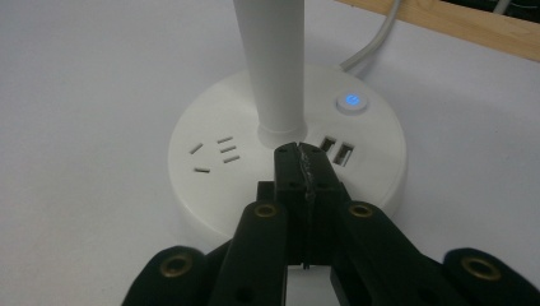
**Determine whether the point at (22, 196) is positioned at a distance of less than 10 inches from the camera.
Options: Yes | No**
Yes

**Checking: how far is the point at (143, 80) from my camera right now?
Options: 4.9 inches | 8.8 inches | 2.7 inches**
8.8 inches

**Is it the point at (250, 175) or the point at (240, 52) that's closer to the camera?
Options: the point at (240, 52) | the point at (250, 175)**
the point at (250, 175)

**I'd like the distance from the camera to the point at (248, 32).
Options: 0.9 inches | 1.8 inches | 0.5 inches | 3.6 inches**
3.6 inches

